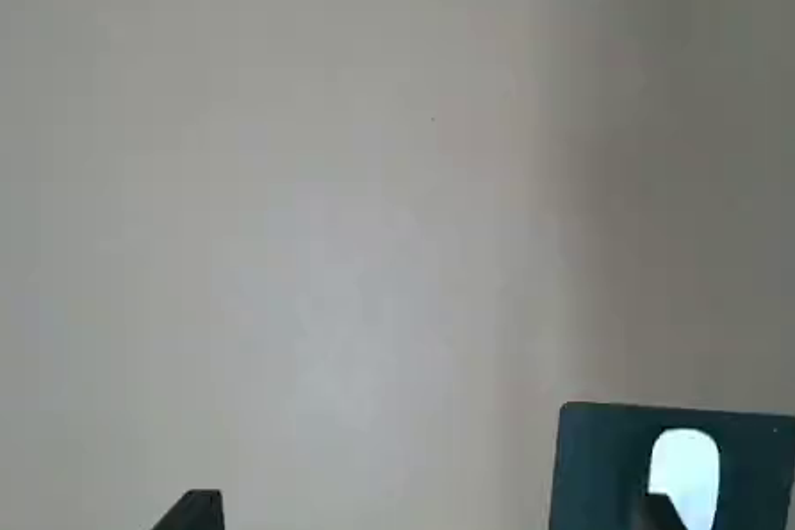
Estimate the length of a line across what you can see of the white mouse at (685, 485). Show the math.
Actual span ~ 5.8 cm
Edge pixels: (649, 482), (717, 489)
Span in pixels = sqrt((717 - 649)**2 + (489 - 482)**2) = 68 px
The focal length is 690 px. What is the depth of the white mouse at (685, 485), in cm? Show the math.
Depth = focal length * actual span / span in pixels = 690 * 5.8 / 68 = 58.9 cm
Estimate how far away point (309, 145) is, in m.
0.561
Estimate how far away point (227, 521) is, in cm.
62.0
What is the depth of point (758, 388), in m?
0.585
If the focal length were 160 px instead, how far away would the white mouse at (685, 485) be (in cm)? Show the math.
Depth = focal length * actual span / span in pixels = 160 * 5.8 / 68 = 13.6 cm
